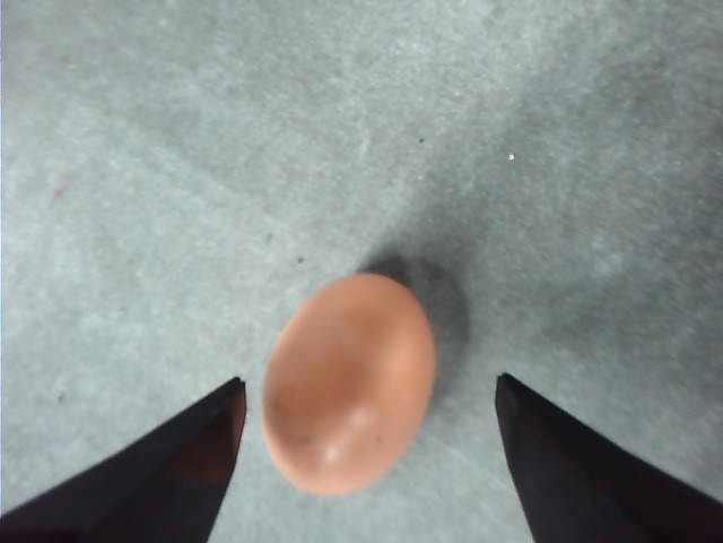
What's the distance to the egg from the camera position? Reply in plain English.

Its depth is about 11.6 cm.

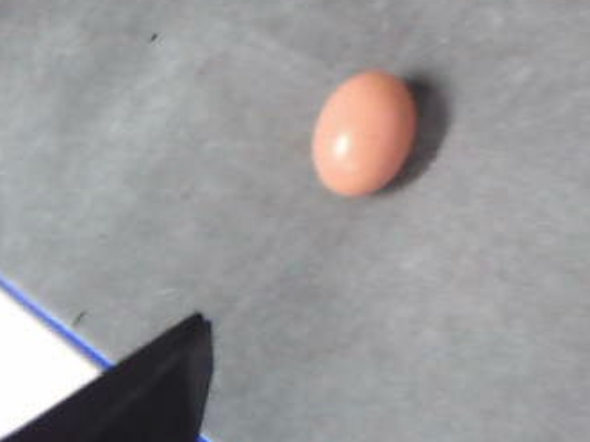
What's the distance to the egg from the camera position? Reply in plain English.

Its depth is about 34.5 cm.

